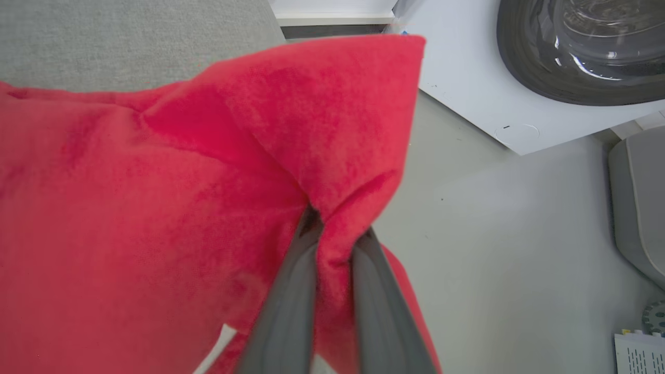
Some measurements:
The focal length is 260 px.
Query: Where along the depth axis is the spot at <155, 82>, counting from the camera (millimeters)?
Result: About 150 millimeters from the camera.
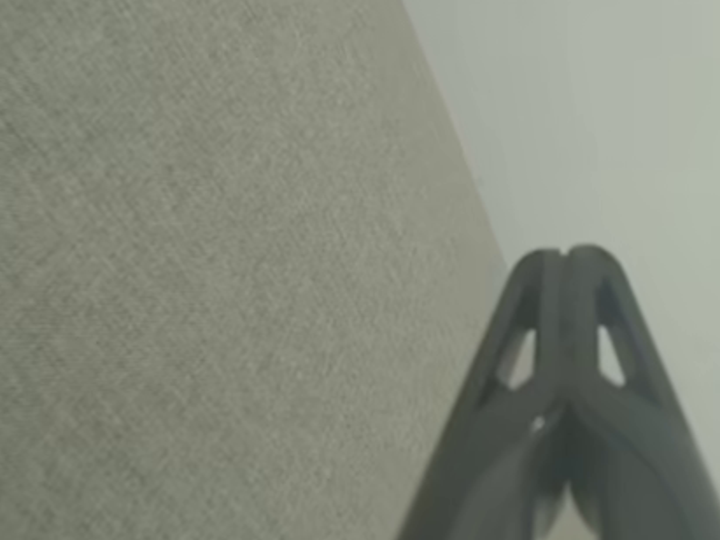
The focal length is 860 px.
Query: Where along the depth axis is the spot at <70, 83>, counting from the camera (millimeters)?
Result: About 219 millimeters from the camera.
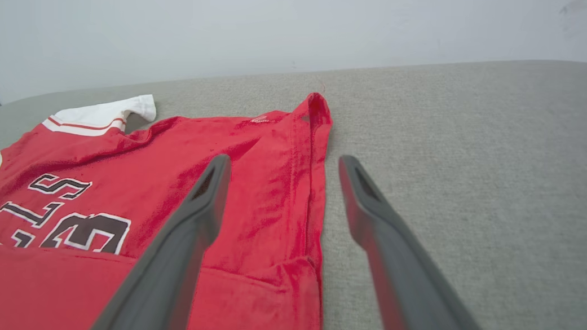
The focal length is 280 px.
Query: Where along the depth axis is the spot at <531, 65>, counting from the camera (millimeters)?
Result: About 347 millimeters from the camera.
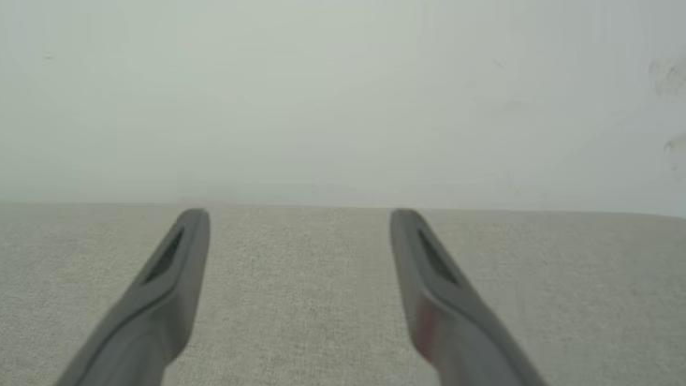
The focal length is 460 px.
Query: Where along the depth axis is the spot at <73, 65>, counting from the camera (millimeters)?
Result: About 637 millimeters from the camera.
